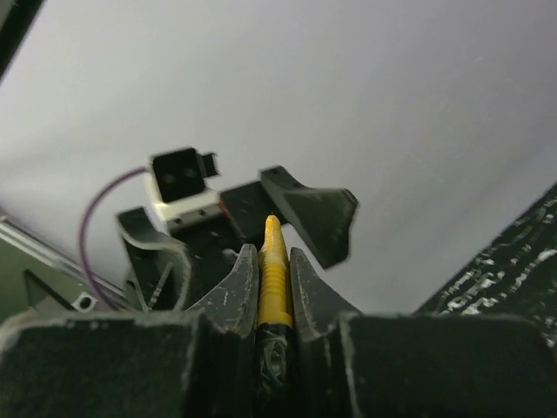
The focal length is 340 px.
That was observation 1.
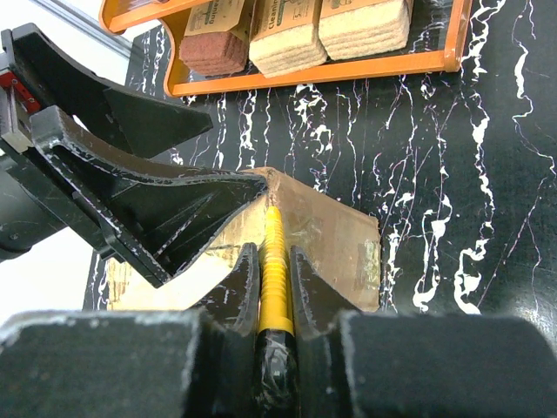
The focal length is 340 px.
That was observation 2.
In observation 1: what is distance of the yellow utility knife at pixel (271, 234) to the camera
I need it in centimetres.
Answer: 15 cm.
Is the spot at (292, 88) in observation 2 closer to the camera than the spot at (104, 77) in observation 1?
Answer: Yep.
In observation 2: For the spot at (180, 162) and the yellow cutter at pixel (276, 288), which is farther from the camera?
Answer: The spot at (180, 162).
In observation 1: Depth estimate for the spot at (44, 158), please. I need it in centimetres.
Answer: 66 cm.
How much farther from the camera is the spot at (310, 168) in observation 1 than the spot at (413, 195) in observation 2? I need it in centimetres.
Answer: 30 cm.
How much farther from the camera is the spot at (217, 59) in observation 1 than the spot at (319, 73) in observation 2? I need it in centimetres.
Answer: 15 cm.
